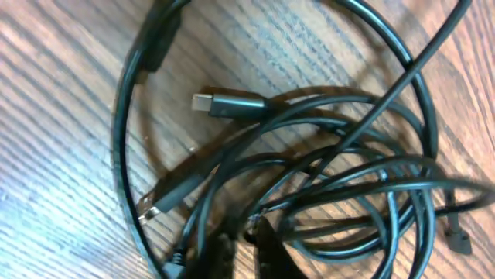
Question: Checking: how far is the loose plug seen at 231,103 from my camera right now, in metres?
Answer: 0.101

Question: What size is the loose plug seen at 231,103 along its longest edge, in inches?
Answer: 1.3

